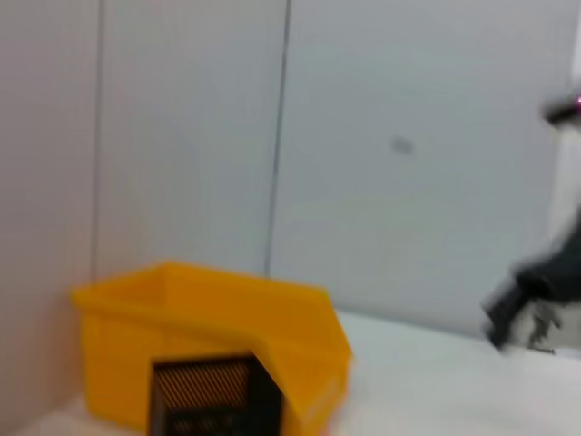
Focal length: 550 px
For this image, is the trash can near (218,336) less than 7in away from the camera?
No

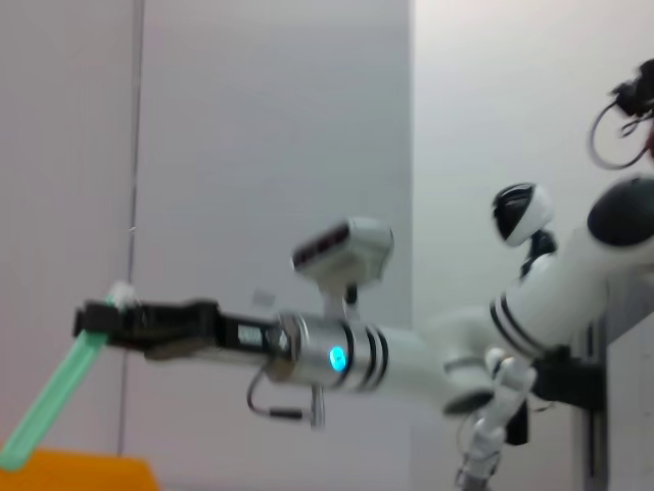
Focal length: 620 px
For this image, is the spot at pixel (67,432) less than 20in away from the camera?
No

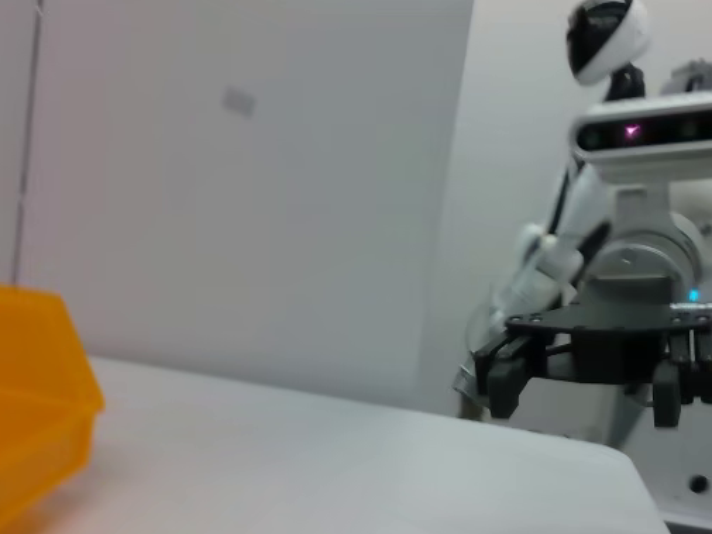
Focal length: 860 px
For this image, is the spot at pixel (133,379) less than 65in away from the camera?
Yes

